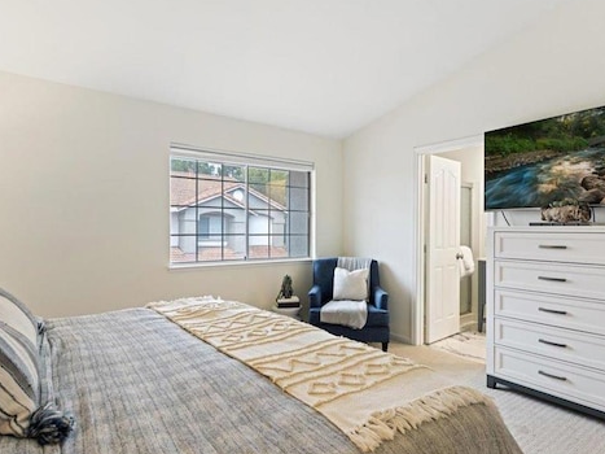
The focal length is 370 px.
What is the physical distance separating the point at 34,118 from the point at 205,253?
73.7 inches

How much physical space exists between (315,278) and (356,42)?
244 centimetres

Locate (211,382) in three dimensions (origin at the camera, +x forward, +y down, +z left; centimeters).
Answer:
(127, 54, 32)

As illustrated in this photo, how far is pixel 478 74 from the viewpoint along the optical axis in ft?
11.3

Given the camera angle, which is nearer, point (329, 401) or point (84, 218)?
point (329, 401)

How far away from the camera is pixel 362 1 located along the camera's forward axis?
2622mm

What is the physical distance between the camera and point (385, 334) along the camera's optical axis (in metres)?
3.63

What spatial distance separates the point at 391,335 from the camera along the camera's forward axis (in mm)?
4239

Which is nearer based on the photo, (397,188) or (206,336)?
(206,336)

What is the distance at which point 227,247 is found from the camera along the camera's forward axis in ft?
13.0

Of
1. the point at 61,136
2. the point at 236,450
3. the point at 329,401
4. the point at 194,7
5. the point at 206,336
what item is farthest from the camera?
the point at 61,136

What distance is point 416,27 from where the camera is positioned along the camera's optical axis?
2.95 metres

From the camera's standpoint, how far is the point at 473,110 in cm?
348

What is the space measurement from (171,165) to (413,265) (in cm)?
268

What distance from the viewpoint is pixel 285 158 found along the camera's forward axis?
426 centimetres

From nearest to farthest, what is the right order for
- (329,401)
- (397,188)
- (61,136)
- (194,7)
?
(329,401) → (194,7) → (61,136) → (397,188)

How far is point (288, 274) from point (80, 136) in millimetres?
2493

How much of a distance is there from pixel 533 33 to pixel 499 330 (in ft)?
7.74

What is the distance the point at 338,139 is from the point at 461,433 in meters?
4.01

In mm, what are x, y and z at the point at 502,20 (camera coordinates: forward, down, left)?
(2997, -1604, -1536)

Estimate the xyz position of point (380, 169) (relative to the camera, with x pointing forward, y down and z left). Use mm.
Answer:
(4313, -659, -873)

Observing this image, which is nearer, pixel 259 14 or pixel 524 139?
pixel 259 14

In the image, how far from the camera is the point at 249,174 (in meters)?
4.12
